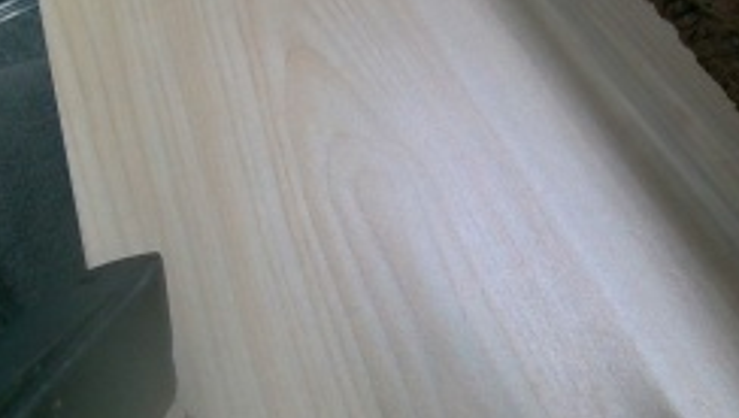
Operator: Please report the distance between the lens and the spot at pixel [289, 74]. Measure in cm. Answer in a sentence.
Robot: The spot at pixel [289, 74] appears at a camera distance of 19.2 cm.
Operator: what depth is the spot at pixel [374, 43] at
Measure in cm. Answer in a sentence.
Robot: The distance between the lens and the spot at pixel [374, 43] is 19.1 cm.
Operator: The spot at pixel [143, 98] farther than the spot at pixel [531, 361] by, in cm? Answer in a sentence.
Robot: Relative to the camera, the spot at pixel [143, 98] is deeper than the spot at pixel [531, 361] by 6.2 cm.
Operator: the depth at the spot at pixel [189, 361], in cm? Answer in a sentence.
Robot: From the viewpoint of this photo, the spot at pixel [189, 361] is 15.2 cm away.
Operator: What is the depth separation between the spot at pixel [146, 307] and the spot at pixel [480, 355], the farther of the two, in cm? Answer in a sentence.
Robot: The depth gap between the spot at pixel [146, 307] and the farther spot at pixel [480, 355] is 5.3 cm.
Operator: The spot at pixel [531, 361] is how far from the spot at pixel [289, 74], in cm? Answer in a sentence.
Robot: The Euclidean distance from the spot at pixel [289, 74] to the spot at pixel [531, 361] measures 10.6 cm.
